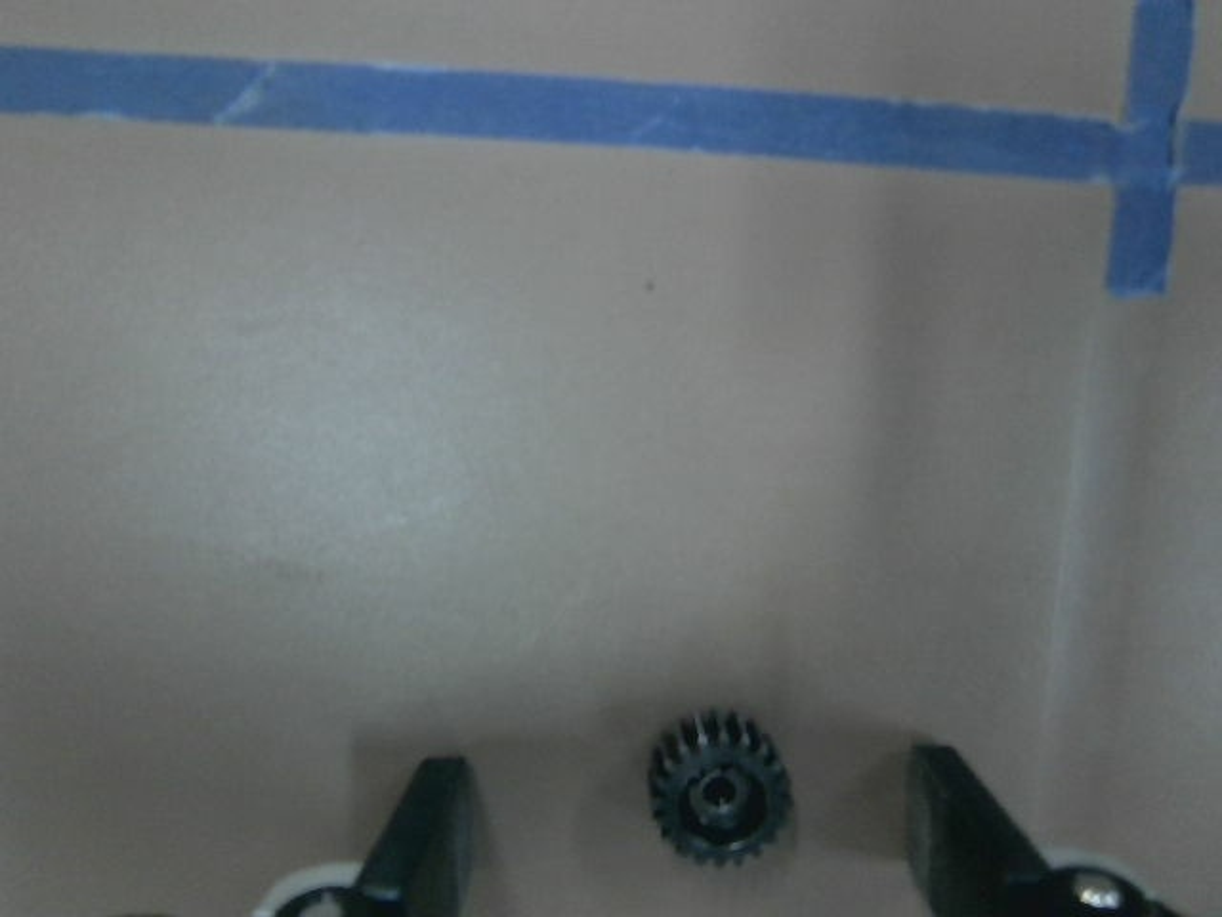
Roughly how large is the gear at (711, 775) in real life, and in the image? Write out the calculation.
Real span ≈ 2.2 cm
Edge pixels: (687, 720), (747, 854)
Span in the image = sqrt((747 - 687)^2 + (854 - 720)^2) = 147 px
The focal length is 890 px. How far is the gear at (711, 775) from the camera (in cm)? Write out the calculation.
Depth = focal length * real span / span in the image = 890 * 2.2 / 147 = 13.3 cm
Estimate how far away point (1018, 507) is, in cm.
14.3
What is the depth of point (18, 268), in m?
0.137
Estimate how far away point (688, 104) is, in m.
0.137
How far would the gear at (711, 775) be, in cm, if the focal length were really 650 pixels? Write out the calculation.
Depth = focal length * real span / span in the image = 650 * 2.2 / 147 = 9.7 cm
